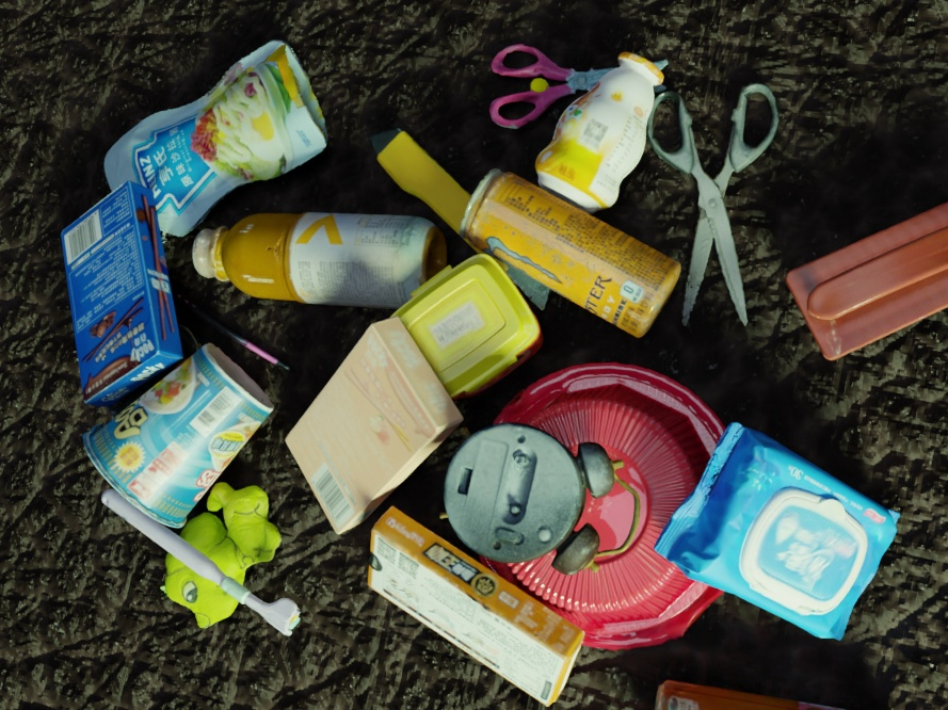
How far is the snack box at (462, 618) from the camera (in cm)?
65.1
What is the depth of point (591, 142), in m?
0.647
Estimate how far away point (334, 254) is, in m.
0.688
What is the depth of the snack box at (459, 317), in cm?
67.5
